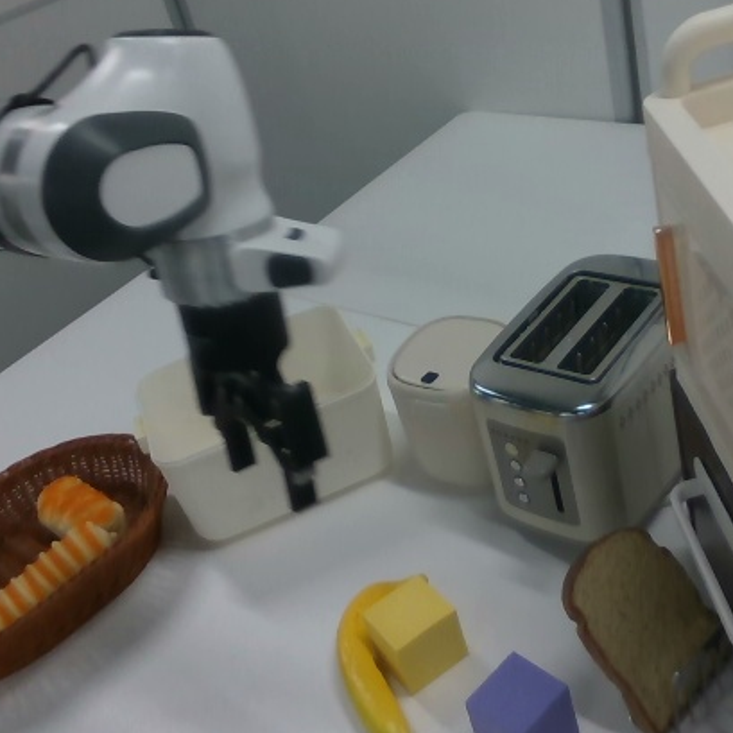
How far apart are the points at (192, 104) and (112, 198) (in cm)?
9.1
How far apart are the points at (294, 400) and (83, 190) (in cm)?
21.1
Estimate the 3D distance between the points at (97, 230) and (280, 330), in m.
0.175
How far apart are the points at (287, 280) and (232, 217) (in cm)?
5.6
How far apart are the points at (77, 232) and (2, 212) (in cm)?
5.9
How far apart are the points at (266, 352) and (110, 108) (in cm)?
20.4
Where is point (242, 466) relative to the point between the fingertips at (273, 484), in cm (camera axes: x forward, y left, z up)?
3.1, 2.9, 1.0
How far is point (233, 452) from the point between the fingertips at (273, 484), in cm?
4.7
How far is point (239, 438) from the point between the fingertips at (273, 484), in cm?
5.1
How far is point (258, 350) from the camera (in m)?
0.767
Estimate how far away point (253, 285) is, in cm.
74.0
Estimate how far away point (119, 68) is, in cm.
67.4
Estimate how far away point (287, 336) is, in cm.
79.2
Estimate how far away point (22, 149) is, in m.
0.645
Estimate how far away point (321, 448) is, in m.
0.772
